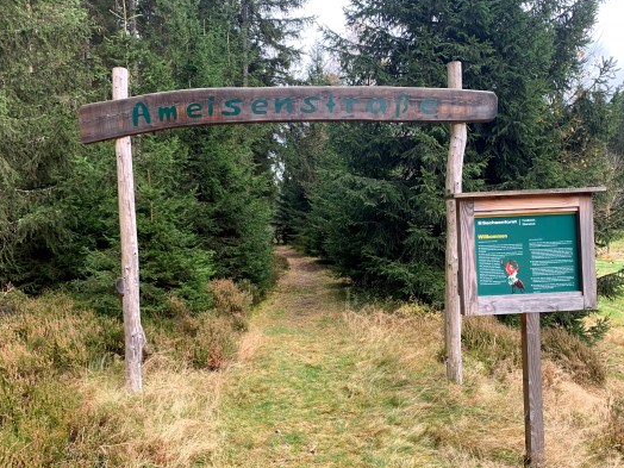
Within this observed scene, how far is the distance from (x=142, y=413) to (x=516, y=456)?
364cm

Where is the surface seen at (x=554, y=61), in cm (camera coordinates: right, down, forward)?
(584, -416, 1056)

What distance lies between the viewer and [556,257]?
3.62m

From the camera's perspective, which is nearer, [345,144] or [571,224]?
[571,224]

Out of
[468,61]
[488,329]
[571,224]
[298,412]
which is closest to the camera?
[571,224]

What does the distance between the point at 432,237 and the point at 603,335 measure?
482 centimetres

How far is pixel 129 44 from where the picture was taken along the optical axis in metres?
9.89

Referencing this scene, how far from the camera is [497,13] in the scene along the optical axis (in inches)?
376

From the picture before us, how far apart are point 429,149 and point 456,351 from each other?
4961 millimetres

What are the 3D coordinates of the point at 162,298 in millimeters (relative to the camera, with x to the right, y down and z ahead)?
(-2680, 1155, 7905)

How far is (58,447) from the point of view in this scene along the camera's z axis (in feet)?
11.6

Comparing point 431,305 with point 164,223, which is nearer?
point 164,223

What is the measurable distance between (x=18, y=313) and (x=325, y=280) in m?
10.5

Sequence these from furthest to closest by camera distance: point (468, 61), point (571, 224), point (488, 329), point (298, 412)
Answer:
point (468, 61)
point (488, 329)
point (298, 412)
point (571, 224)

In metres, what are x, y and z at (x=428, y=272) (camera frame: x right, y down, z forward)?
(2.57, 0.84, 9.68)

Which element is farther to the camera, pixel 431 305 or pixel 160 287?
pixel 431 305

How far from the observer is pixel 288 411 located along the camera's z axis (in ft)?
17.6

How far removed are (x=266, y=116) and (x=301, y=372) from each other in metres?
3.90

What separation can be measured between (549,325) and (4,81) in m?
12.1

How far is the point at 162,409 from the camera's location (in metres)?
4.81

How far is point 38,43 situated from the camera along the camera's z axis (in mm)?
8743

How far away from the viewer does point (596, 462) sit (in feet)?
12.1

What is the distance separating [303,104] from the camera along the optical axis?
506 cm
